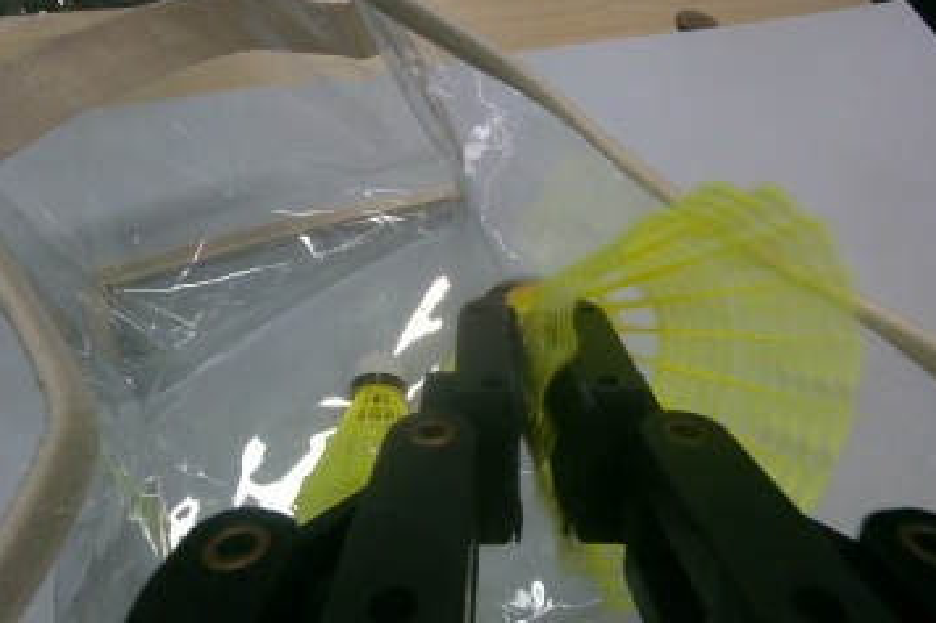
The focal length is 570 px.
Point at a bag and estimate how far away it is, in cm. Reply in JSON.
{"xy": [222, 237], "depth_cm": 29.9}
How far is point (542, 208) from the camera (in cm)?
36.0
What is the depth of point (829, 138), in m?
0.458
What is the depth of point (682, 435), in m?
0.073
